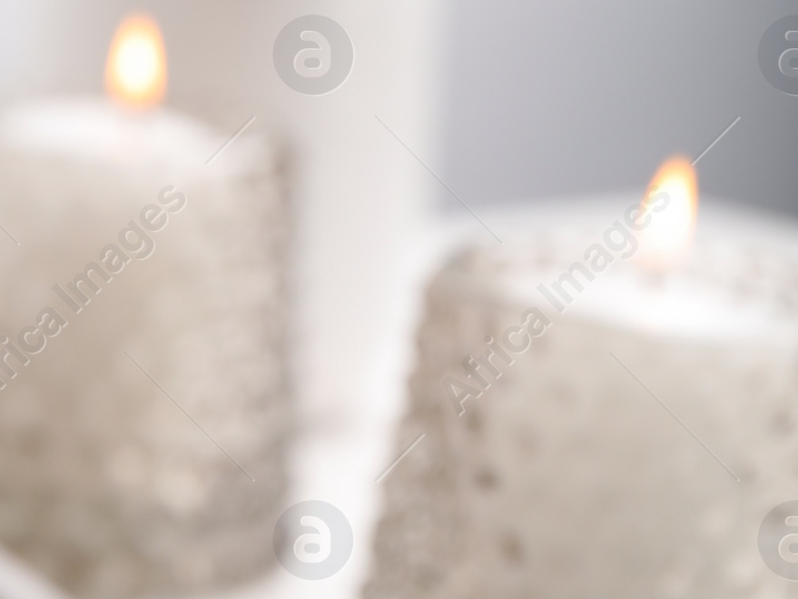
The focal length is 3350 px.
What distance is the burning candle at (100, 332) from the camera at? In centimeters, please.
57.4 centimeters
